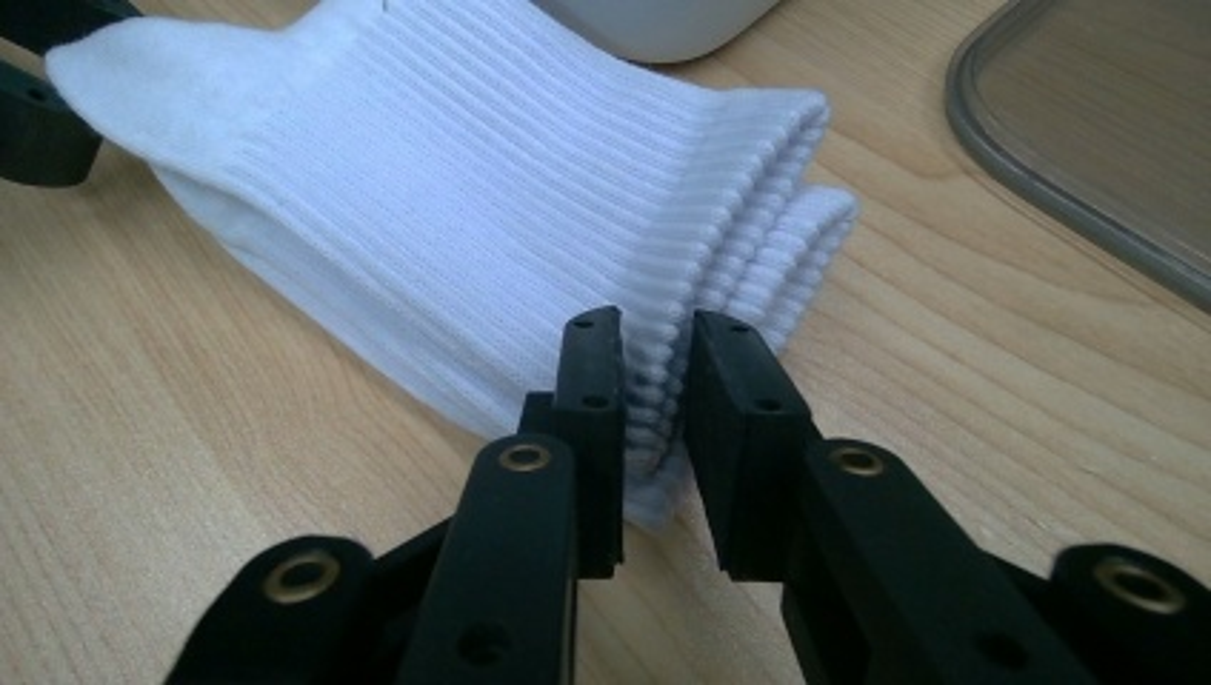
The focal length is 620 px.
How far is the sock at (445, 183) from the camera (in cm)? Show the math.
True size ≈ 15.0 cm
Endpoints: (81, 41), (796, 321)
Size in the image = √((796 − 81)² + (321 − 41)²) = 768 px
Distance from the camera = focal length × true size ÷ size in the image = 620 × 15.0 ÷ 768 = 12.1 cm
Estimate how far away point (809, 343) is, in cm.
13.2
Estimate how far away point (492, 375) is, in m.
0.107
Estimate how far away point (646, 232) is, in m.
0.120
